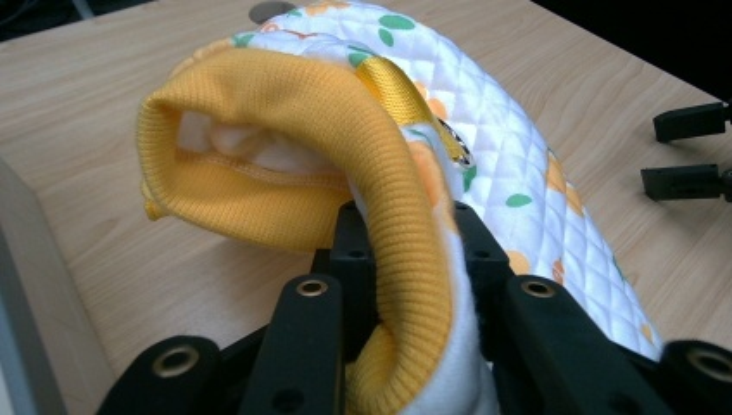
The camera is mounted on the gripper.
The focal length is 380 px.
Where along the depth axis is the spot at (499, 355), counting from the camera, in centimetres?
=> From the lens, the spot at (499, 355) is about 7.4 cm away.
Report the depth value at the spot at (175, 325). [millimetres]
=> From the viewpoint of this photo, the spot at (175, 325) is 197 mm away.
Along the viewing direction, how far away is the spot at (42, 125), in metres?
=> In this image, the depth of the spot at (42, 125) is roughly 0.270 m.
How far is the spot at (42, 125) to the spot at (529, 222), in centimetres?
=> Measured in 3D, the distance from the spot at (42, 125) to the spot at (529, 222) is 33.1 cm.
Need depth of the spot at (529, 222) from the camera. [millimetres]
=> Relative to the camera, the spot at (529, 222) sits at a depth of 113 mm.
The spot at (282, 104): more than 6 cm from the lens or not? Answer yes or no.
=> Yes.
